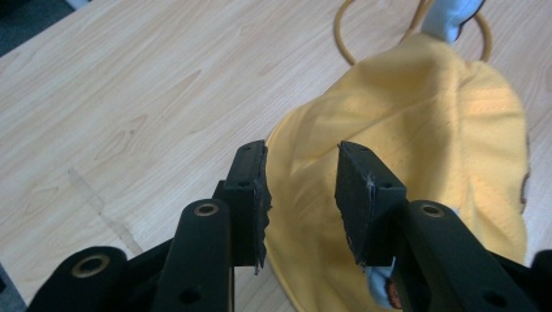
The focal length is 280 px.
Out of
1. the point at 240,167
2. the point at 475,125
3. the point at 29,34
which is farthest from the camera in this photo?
the point at 29,34

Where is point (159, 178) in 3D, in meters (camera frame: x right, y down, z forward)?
(-0.104, 0.020, 0.251)

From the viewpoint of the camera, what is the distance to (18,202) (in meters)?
0.25

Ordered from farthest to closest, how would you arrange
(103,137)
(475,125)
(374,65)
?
(103,137), (374,65), (475,125)

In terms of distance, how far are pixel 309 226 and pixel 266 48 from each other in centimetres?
21.5

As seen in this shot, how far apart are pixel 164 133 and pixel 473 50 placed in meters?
0.32

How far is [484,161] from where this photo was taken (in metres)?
0.13

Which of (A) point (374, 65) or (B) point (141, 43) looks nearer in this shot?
(A) point (374, 65)

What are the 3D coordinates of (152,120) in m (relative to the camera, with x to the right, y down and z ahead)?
(-0.121, -0.035, 0.277)

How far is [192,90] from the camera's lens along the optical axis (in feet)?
0.95

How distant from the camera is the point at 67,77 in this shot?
0.30m

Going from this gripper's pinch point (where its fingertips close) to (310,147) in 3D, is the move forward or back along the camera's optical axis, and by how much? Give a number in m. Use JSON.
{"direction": "forward", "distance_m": 0.074}

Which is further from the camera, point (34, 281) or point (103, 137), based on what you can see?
point (103, 137)

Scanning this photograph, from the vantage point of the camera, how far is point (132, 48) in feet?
1.04

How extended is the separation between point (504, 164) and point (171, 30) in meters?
0.34

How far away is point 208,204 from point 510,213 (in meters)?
0.13

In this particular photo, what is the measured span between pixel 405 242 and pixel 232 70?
0.864 feet

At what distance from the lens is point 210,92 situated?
28.6 centimetres

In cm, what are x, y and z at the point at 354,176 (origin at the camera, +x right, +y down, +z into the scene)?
(2.4, 0.6, 8.8)

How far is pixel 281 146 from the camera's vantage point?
251 millimetres

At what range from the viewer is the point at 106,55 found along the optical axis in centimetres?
31.5

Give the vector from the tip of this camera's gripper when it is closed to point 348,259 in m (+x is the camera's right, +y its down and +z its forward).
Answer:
(0.028, 0.052, 0.035)

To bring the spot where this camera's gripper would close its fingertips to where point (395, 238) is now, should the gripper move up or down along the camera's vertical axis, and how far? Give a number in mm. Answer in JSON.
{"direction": "down", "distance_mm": 21}

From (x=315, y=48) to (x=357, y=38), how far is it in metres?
0.05

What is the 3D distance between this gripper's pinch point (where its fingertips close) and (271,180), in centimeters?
13.2

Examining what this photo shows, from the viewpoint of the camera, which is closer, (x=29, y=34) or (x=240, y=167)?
(x=240, y=167)

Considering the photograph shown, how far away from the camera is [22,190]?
0.25 m
